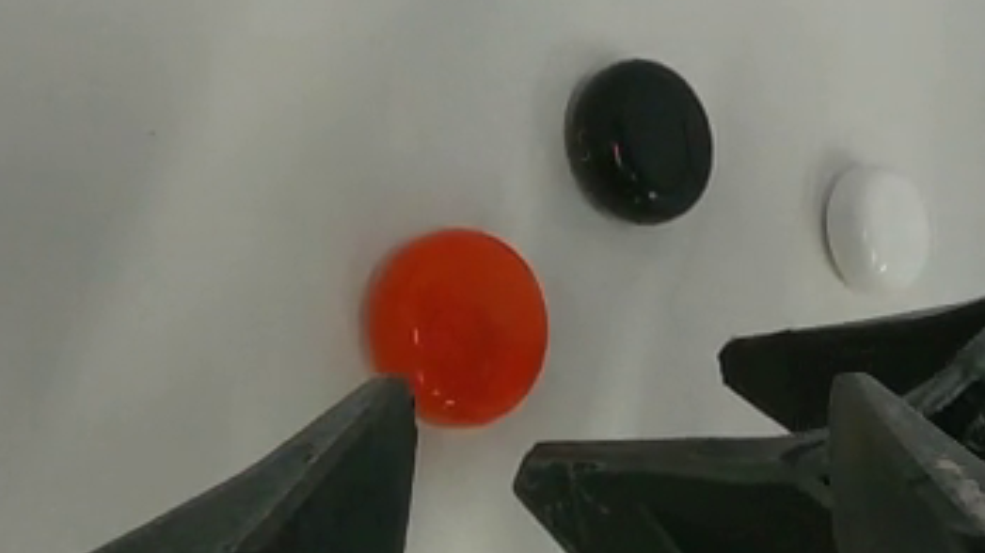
Tell the distance of the fingers tips to the red disc. (in centimetres) Return JSON.
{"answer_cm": 12.2}
